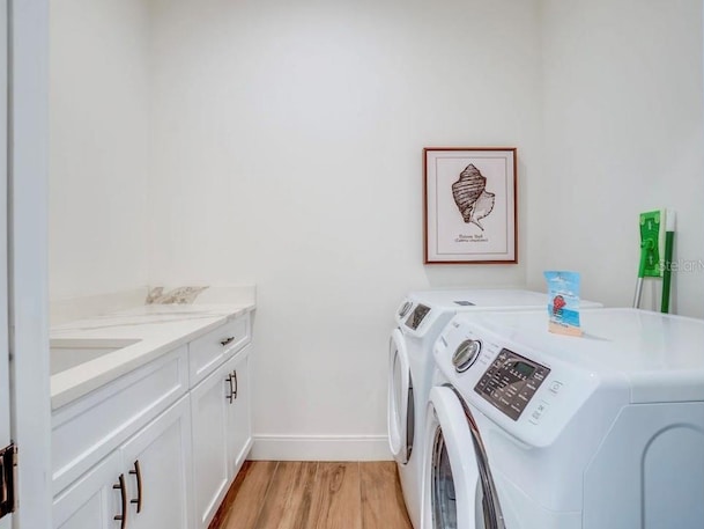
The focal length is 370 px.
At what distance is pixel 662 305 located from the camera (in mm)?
1232

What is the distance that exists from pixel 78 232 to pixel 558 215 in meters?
2.33

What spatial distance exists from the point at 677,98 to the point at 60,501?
2.04m

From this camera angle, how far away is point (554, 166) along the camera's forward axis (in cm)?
201

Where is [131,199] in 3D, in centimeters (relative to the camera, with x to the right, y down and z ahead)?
(-117, -34, 197)

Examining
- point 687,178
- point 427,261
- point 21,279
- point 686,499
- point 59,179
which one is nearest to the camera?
point 21,279

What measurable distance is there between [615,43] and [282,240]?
178 cm

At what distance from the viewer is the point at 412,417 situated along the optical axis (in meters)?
1.40

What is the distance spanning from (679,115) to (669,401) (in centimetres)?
115

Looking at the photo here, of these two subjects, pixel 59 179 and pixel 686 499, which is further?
pixel 59 179

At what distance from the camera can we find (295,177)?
6.92 ft

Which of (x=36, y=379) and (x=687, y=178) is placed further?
(x=687, y=178)

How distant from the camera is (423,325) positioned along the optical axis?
4.45 ft

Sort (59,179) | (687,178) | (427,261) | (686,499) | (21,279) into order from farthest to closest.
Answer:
(427,261) → (59,179) → (687,178) → (686,499) → (21,279)

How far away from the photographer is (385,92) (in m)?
2.10

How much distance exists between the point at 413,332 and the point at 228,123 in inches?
62.0

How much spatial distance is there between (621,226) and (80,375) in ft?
6.22

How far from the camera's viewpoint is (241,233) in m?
2.11

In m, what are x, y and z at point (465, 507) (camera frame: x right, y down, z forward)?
(0.21, 0.46, 0.70)

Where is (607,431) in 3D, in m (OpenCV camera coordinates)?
(0.39, 0.25, 0.56)

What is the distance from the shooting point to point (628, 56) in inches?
57.6

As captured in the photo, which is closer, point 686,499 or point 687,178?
point 686,499

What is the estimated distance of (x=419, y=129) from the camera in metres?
2.10
